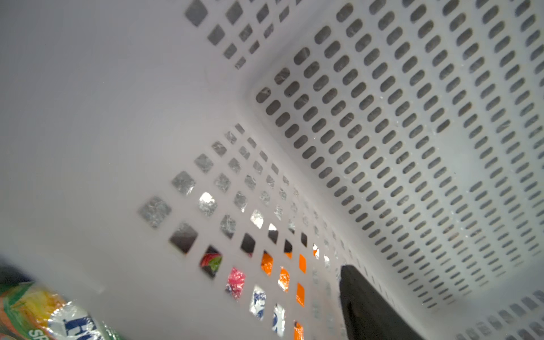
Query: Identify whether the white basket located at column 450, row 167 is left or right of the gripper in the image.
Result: right
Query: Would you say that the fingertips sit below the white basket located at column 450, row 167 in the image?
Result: yes
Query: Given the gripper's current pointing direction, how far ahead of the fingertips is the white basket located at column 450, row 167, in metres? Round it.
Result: 0.06
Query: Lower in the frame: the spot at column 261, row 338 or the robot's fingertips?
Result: the spot at column 261, row 338
